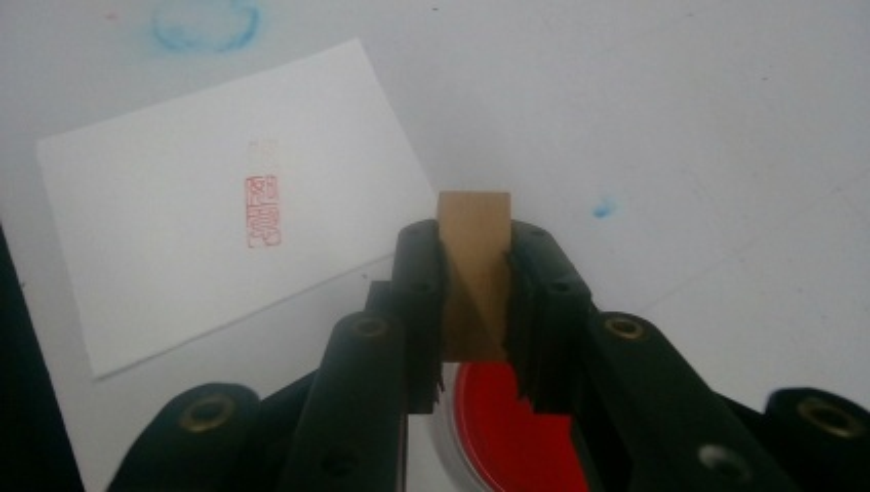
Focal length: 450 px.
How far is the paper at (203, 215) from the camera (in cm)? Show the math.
Actual size ~ 14.5 cm
Edge pixels: (66, 259), (412, 149)
Apparent size = sqrt((412 - 66)**2 + (259 - 149)**2) = 363 px
Depth = focal length * actual size / apparent size = 450 * 14.5 / 363 = 18.0 cm
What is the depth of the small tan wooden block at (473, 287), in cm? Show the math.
Actual size ~ 3.6 cm
Edge pixels: (473, 193), (473, 359)
Apparent size = 359 - 193 = 166 px
Depth = focal length * actual size / apparent size = 450 * 3.6 / 166 = 9.8 cm
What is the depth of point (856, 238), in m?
0.212
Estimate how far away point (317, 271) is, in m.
0.180
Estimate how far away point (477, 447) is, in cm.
15.4
